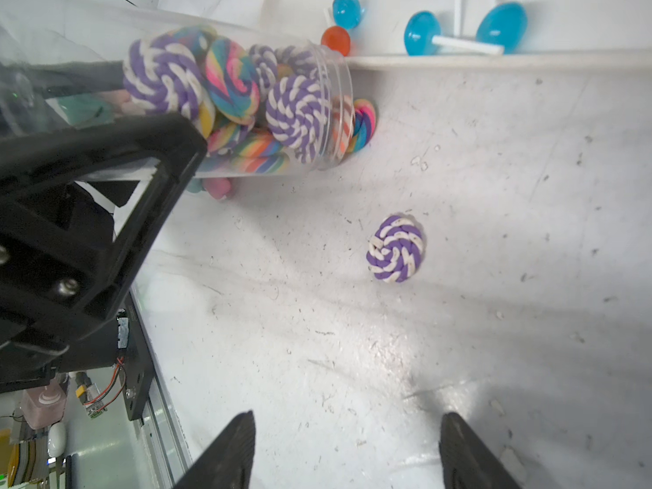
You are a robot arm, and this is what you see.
I'm wondering whether the purple-and-white swirl disc at (397, 248) is less wide than 4 centimeters. yep
How far does the marble tabletop at (576, 316) lie from the point of view of this shot? approximately 8.4 centimeters
The purple-and-white swirl disc at (397, 248) is how far from the camera? approximately 12.2 centimeters
